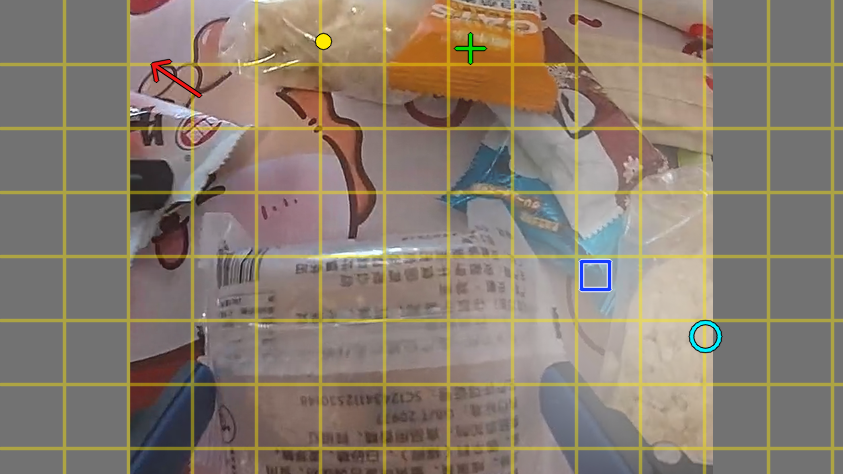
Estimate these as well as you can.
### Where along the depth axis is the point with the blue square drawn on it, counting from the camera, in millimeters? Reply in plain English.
131 mm.

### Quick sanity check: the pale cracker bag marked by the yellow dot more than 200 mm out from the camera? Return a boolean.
False

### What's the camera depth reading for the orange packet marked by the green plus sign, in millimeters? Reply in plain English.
That's 118 mm.

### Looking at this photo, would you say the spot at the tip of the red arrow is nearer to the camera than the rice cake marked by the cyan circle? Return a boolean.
False

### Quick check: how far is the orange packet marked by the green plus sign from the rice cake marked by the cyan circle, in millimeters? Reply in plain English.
Somewhere around 111 mm.

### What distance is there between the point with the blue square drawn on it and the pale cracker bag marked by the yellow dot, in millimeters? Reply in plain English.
About 125 mm, straight-line.

